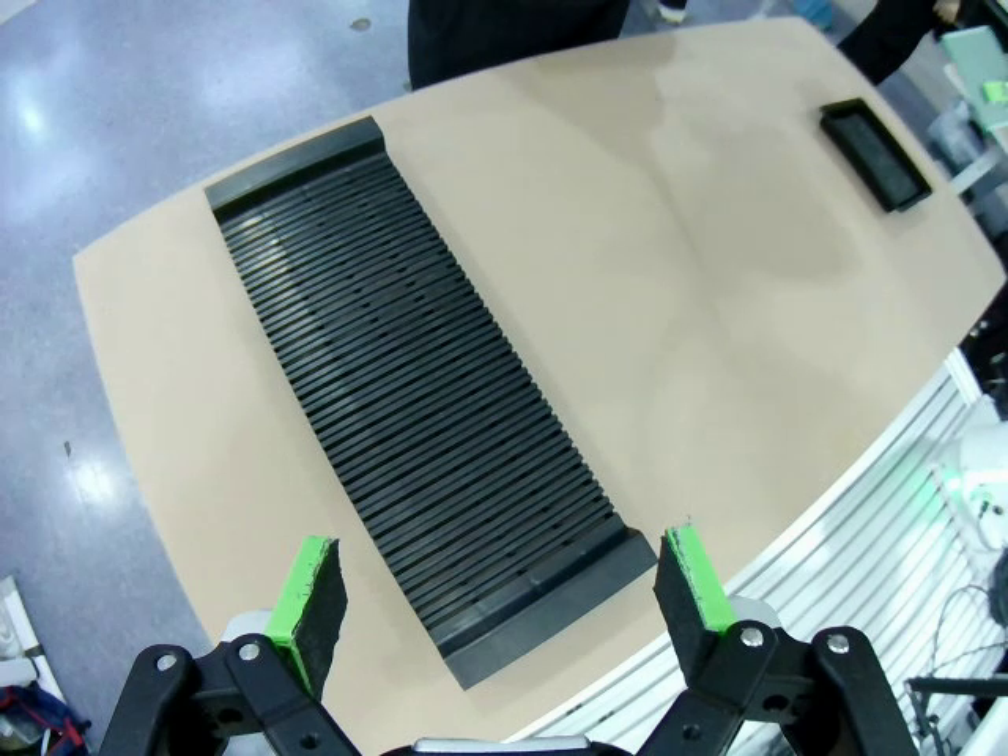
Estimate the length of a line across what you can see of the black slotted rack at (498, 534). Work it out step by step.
Actual span ≈ 17.6 cm
Edge pixels: (323, 447), (503, 334)
Span in the image = √((503 − 323)² + (447 − 334)²) = 213 px
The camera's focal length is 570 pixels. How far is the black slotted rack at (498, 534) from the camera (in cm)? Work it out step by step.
Distance from the camera = focal length × actual span / span in the image = 570 × 17.6 / 213 = 47.1 cm
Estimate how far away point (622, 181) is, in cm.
58.5
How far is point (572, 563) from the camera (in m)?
0.431
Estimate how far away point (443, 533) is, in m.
0.426
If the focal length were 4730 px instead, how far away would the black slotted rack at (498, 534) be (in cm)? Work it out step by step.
Distance from the camera = focal length × actual span / span in the image = 4730 × 17.6 / 213 = 390.8 cm
